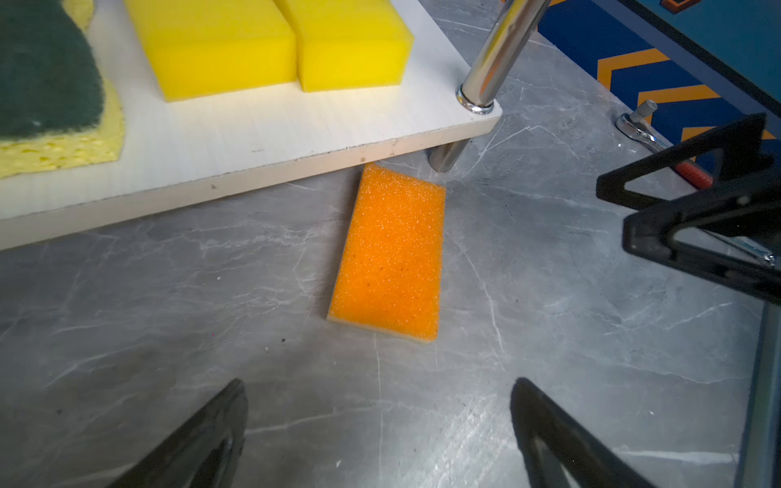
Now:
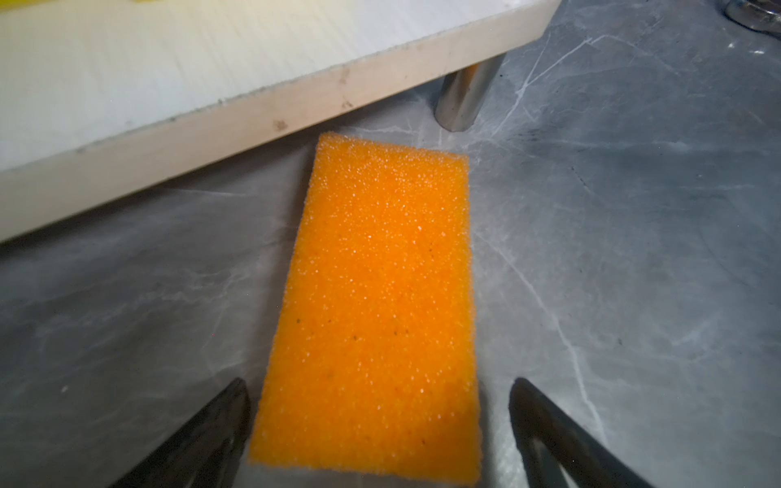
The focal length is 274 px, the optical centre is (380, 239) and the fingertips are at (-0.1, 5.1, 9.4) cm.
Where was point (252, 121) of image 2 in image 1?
[353, 157]
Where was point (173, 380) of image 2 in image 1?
[278, 282]
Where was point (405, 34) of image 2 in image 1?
[424, 127]
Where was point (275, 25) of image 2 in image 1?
[366, 114]
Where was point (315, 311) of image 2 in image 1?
[362, 253]
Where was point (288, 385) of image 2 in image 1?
[348, 284]
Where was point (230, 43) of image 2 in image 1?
[347, 120]
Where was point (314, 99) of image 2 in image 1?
[380, 150]
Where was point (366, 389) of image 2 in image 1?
[386, 292]
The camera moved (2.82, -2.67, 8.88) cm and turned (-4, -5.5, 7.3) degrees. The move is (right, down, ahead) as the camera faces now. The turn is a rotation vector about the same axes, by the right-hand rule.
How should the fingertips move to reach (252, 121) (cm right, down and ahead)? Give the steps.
In image 1: (353, 157)
Lens distortion: small
Without the rotation = (353, 157) rotated by (4, 5.5, -7.3) degrees = (367, 139)
Shift in x = 367 - 252 = 115 px
Pixels from centre = 367 - 380 = -13 px
Depth = (focal length × move right - pixels from centre × move ahead) / shift = (274 × 2.82 - (-13) × 8.88) / 115 = (772.68 - (-115.44)) / 115 = 888.12 / 115 = 7.7 cm
Right of the camera ≈ -3.6 cm
Down from the camera ≈ -3.1 cm
From the fingertips = (right, down, depth) - fingertips = (-3.6, -3.1, 7.7) - (-0.1, 5.1, 9.4) = (-3.5, -8.2, -1.7) cm
Between the fingers? no
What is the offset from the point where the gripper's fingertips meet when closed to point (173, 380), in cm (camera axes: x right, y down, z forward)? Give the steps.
In image 1: (278, 282)
Lens distortion: small
Without the rotation = (278, 282) rotated by (4, 5.5, -7.3) degrees = (313, 272)
Shift in x = 313 - 173 = 140 px
Pixels from centre = 313 - 380 = -67 px
Depth = (focal length × move right - pixels from centre × move ahead) / shift = (274 × 2.82 - (-67) × 8.88) / 140 = (772.68 - (-594.96)) / 140 = 1367.64 / 140 = 9.8 cm
Right of the camera ≈ -7.4 cm
Down from the camera ≈ 4.7 cm
From the fingertips = (right, down, depth) - fingertips = (-7.4, 4.7, 9.8) - (-0.1, 5.1, 9.4) = (-7.3, -0.4, 0.4) cm
Between the fingers? no
